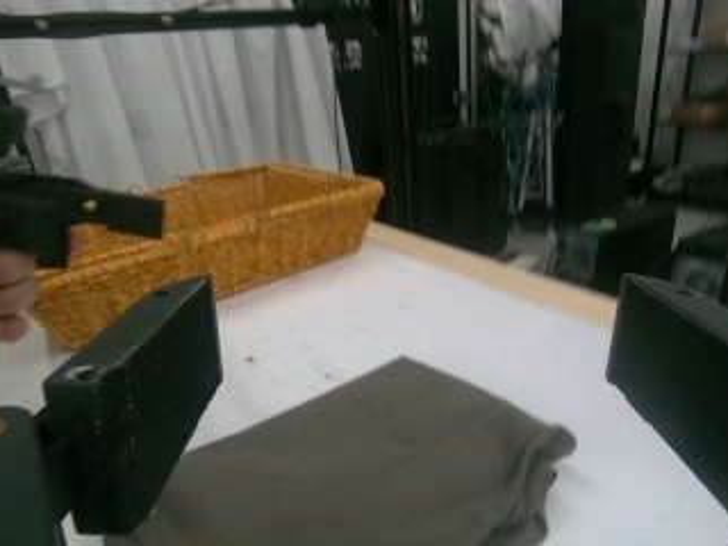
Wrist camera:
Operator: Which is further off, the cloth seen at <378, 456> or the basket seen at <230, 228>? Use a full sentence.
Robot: Of the cloth seen at <378, 456> and the basket seen at <230, 228>, the more remote from the camera is the basket.
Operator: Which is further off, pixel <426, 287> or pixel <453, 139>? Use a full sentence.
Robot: Of pixel <426, 287> and pixel <453, 139>, the more remote from the camera is pixel <453, 139>.
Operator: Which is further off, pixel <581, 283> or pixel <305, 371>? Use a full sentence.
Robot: Of pixel <581, 283> and pixel <305, 371>, the more remote from the camera is pixel <581, 283>.
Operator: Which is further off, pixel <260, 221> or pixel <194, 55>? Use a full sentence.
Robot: Of pixel <260, 221> and pixel <194, 55>, the more remote from the camera is pixel <194, 55>.
